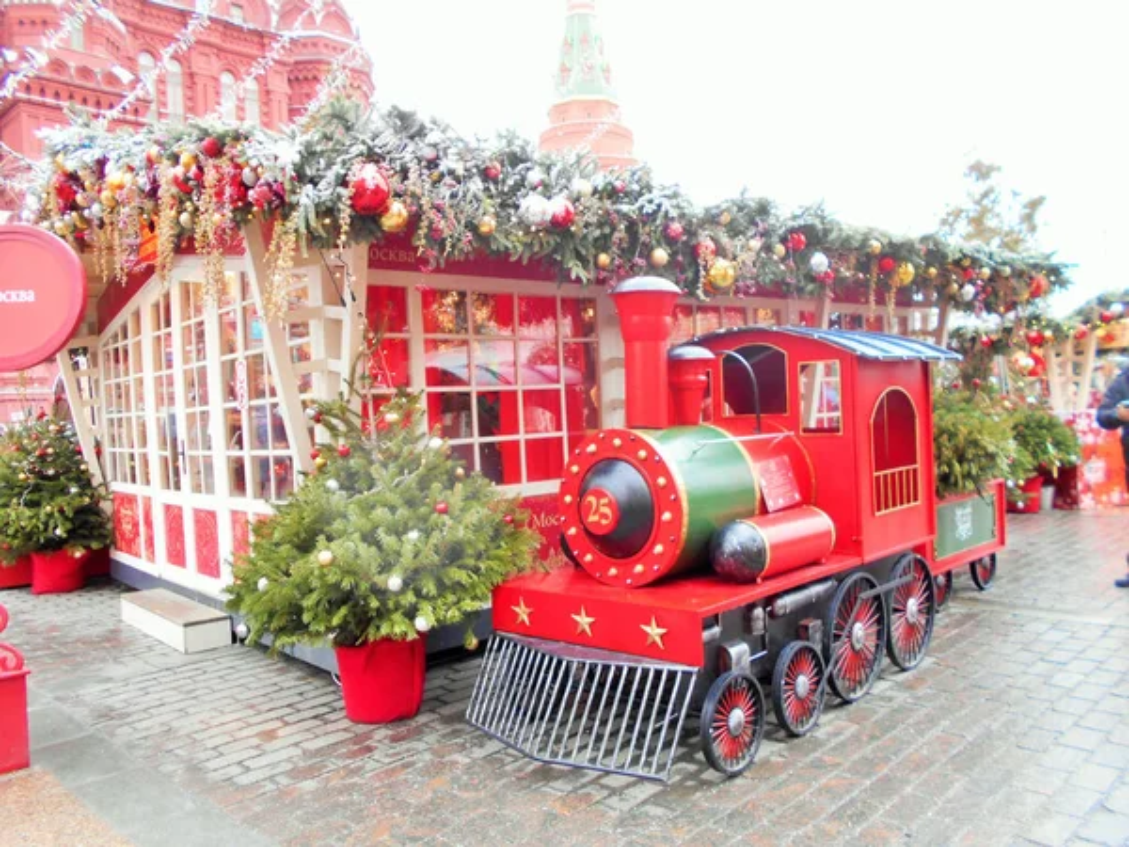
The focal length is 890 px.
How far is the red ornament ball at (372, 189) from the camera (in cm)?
452.7
